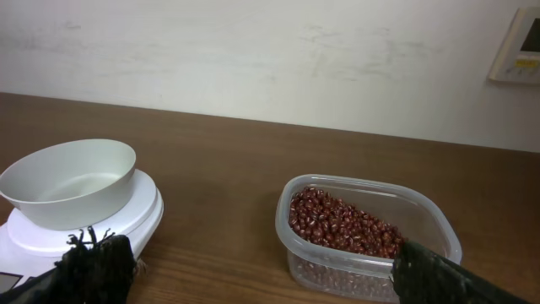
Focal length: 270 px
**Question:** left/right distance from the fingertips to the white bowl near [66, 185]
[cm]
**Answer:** left: 24.0 centimeters

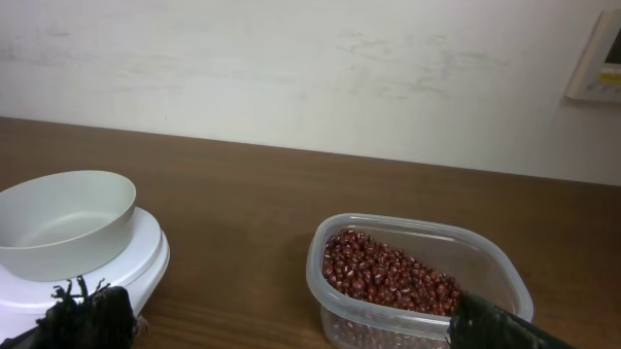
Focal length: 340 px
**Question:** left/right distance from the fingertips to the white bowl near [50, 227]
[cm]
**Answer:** left: 24.1 centimeters

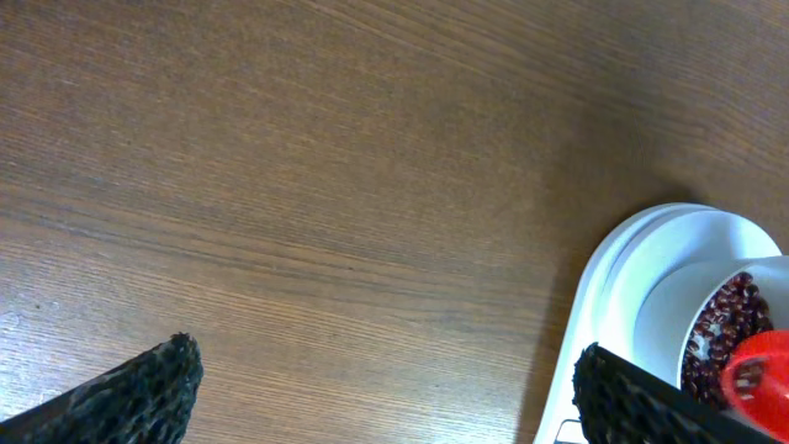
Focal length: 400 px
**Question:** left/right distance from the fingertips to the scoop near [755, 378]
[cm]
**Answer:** right: 20.1 centimeters

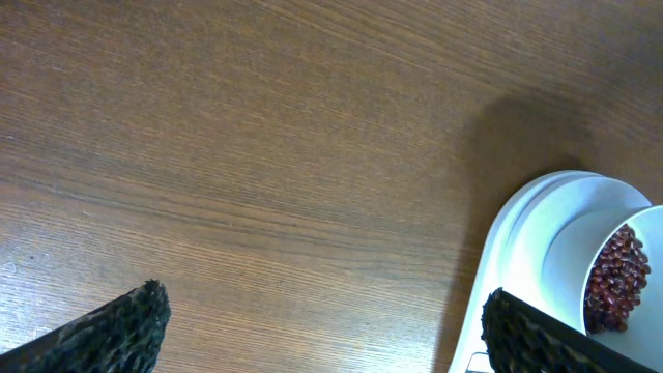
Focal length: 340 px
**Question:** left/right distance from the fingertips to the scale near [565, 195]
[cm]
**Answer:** right: 17.6 centimeters

